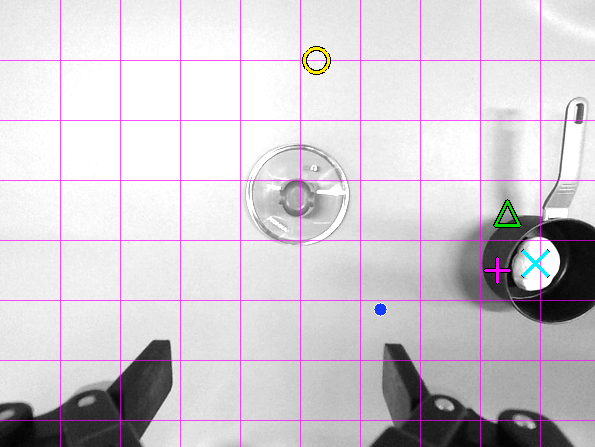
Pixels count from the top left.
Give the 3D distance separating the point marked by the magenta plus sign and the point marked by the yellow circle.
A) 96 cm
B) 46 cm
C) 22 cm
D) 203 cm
B
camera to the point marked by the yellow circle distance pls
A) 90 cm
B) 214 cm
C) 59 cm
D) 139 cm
C
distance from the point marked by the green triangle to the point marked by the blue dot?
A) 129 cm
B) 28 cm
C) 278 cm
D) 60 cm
B
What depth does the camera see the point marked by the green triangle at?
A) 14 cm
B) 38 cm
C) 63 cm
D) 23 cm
C
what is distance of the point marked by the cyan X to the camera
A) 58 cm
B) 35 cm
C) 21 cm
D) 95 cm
A
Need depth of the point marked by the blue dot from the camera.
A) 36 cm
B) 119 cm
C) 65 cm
C
